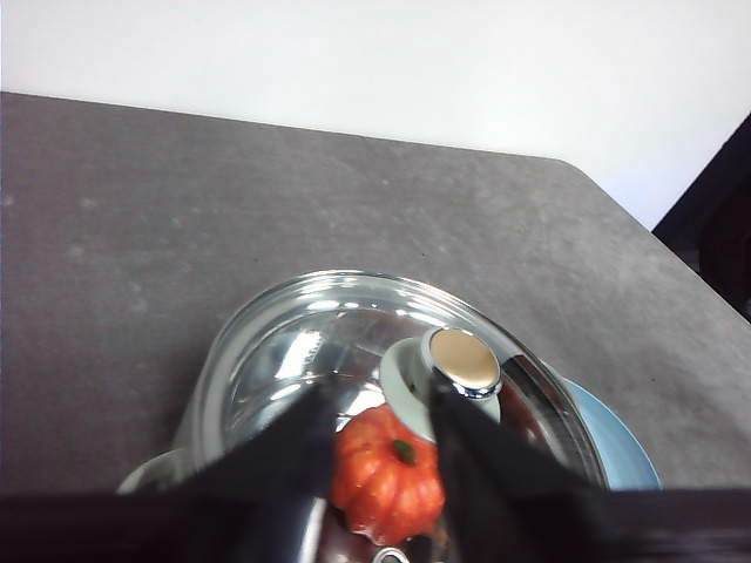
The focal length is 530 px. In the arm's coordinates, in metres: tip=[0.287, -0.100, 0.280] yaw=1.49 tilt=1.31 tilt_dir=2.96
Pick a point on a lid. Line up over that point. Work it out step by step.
Lid: pixel (353, 351)
Spot straight below the gripper: below the picture
Offset right in the picture ≈ 0.037 m
Offset up in the picture ≈ 0.187 m
Picture right, in the arm's axes = (cos(yaw), sin(yaw)) = (cos(1.49), sin(1.49)) = (0.081, 0.997)
Picture up, in the arm's axes = (-sin(yaw), cos(yaw)) = (-0.997, 0.081)
Move = offset right · picture right + offset up · picture up = 0.037 · (0.081, 0.997) + 0.187 · (-0.997, 0.081) = (-0.183, 0.052) m
Target = tip + move = (0.287, -0.100) + (-0.183, 0.052) = (0.104, -0.048) m
Length of the move = √((-0.183)² + 0.052²) = 0.190 m
Lined up before moving (within 0.02 m)? 0.190 ≥ 0.02, so no
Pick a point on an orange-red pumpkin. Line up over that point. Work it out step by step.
Orange-red pumpkin: pixel (387, 481)
Spot straight below the gripper: below the picture
Offset right in the picture ≈ 0.061 m
Offset up in the picture ≈ 0.086 m
Picture right, in the arm's axes = (cos(yaw), sin(yaw)) = (cos(1.49), sin(1.49)) = (0.081, 0.997)
Picture up, in the arm's axes = (-sin(yaw), cos(yaw)) = (-0.997, 0.081)
Move = offset right · picture right + offset up · picture up = 0.061 · (0.081, 0.997) + 0.086 · (-0.997, 0.081) = (-0.081, 0.068) m
Target = tip + move = (0.287, -0.100) + (-0.081, 0.068) = (0.206, -0.032) m
Length of the move = √((-0.081)² + 0.068²) = 0.106 m
Lined up before moving (within 0.02 m)? 0.106 ≥ 0.02, so no
